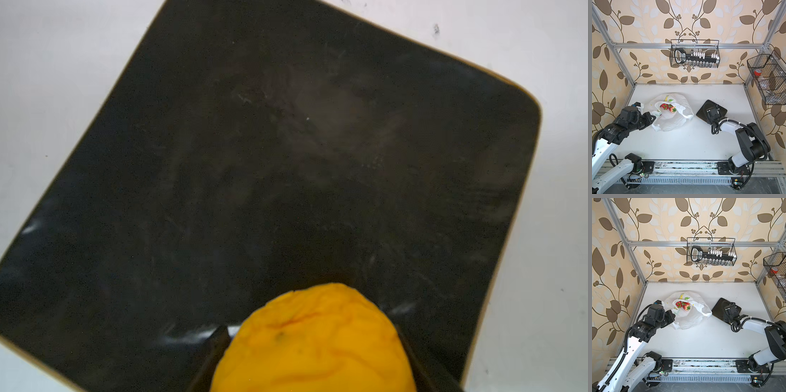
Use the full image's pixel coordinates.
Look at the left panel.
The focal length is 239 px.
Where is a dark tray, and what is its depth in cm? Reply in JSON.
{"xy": [277, 160], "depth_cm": 12.4}
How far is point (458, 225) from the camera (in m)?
0.115
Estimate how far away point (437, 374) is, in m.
0.068
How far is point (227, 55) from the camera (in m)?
0.133
